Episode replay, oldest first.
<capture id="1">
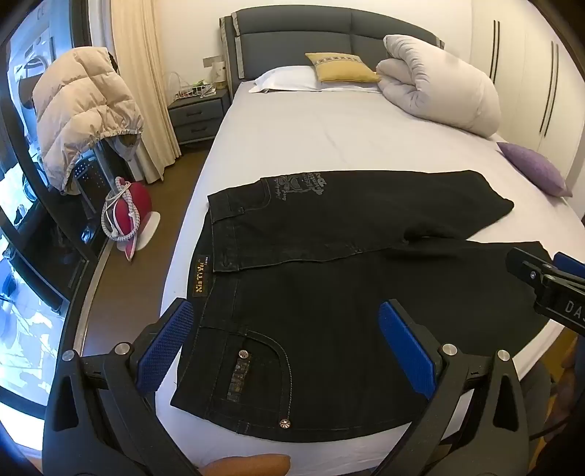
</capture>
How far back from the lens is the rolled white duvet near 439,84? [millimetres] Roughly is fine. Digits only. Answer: 593
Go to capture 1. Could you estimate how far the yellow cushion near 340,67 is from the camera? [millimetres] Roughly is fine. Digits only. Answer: 1006
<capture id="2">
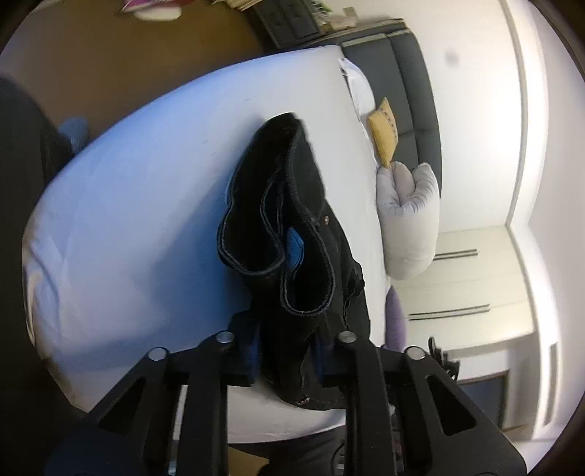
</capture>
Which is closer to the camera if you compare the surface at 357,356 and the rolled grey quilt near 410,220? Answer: surface at 357,356
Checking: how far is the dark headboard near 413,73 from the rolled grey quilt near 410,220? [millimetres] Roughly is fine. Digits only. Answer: 1348
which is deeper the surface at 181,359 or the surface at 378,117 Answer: surface at 378,117
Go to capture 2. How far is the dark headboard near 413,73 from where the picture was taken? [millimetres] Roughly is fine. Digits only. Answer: 1337
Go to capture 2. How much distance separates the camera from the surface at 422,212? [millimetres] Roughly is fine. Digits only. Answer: 1259
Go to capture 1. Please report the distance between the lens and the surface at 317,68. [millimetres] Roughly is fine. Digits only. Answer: 1046
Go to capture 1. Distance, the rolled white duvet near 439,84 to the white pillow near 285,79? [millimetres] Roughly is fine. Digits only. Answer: 863
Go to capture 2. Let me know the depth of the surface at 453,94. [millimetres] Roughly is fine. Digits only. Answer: 1434
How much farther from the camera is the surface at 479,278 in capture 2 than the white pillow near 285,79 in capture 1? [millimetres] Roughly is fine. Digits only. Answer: 1094
